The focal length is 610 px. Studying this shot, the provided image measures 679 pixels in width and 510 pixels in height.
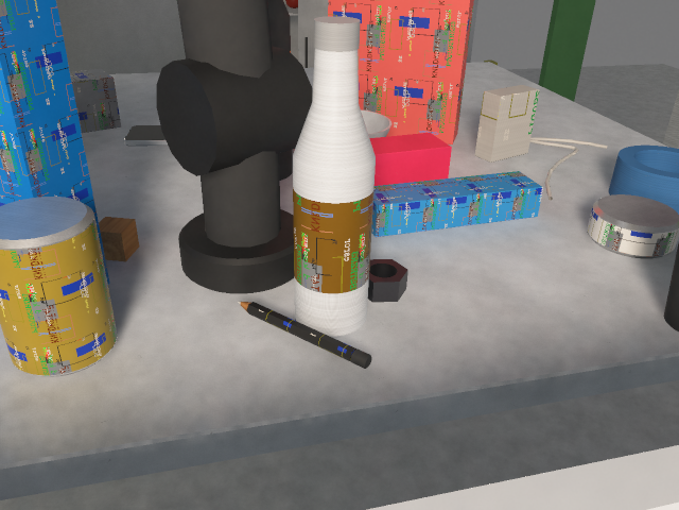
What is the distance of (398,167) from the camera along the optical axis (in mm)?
695

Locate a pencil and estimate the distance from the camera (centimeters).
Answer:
[308, 334], 46.8 centimeters

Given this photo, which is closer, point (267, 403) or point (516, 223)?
point (267, 403)

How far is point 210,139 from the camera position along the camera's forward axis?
458 mm

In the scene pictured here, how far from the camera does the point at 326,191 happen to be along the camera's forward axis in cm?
42.1

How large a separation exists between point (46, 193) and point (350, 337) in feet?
0.832

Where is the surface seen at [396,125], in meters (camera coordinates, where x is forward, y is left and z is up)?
(0.897, -0.084, 0.190)

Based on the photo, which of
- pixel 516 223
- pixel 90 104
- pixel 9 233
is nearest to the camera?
pixel 9 233

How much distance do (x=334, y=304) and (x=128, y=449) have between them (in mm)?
175

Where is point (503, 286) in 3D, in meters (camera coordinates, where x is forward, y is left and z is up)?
(0.552, -0.149, -0.028)

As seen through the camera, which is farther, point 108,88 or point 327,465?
point 327,465

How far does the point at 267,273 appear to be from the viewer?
1.720 feet

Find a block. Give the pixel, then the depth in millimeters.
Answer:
(119, 238), 562 millimeters

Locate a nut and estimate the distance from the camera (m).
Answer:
(386,285), 0.517 m

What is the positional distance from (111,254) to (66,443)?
0.753 ft

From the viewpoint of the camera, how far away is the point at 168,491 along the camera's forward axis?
147.8 cm

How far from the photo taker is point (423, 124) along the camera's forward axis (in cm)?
88.4

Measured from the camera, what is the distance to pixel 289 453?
159.1 centimetres

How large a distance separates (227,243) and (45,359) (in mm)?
174

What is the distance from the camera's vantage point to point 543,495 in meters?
0.191
